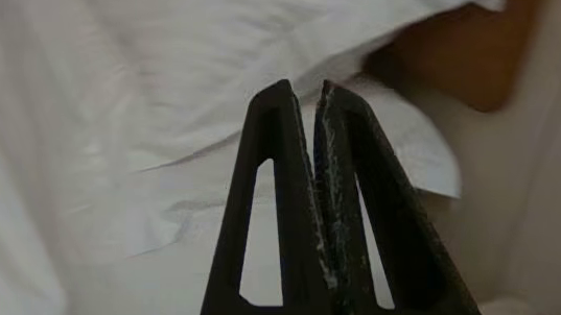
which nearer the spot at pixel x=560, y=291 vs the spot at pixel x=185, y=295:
spot at pixel x=185, y=295
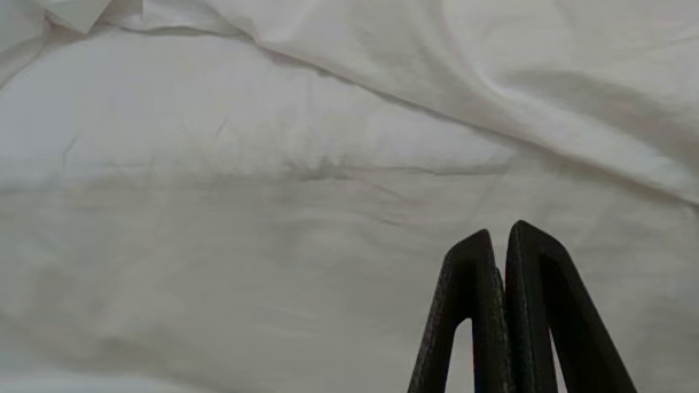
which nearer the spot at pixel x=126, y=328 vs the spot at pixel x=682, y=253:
spot at pixel x=682, y=253
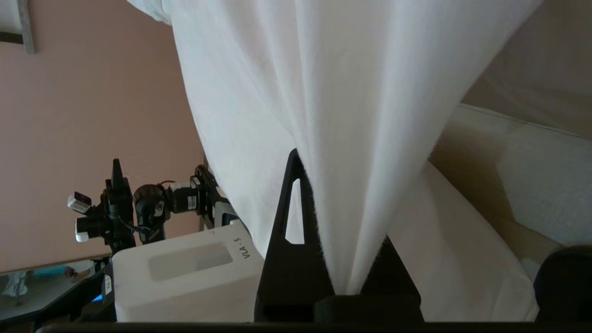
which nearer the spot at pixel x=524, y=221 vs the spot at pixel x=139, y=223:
spot at pixel x=524, y=221
